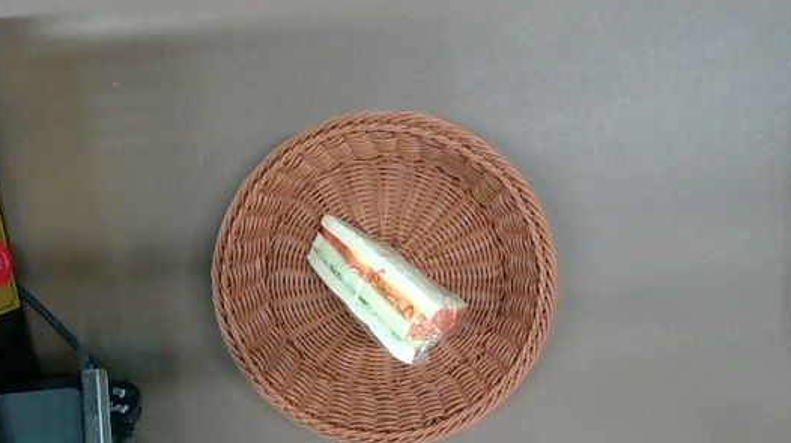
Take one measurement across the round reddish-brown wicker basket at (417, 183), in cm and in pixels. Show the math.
True size ~ 29.1 cm
Edges: (212, 278), (555, 278)
Apparent size = 555 - 212 = 343 px
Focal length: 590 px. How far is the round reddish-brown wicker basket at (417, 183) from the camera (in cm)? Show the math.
Distance from the camera = focal length * true size / apparent size = 590 * 29.1 / 343 = 50.1 cm
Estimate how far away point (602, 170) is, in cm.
53.4
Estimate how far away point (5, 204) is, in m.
0.54
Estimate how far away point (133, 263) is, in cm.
54.8
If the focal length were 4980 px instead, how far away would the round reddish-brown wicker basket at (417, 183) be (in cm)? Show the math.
Distance from the camera = focal length * true size / apparent size = 4980 * 29.1 / 343 = 422.5 cm
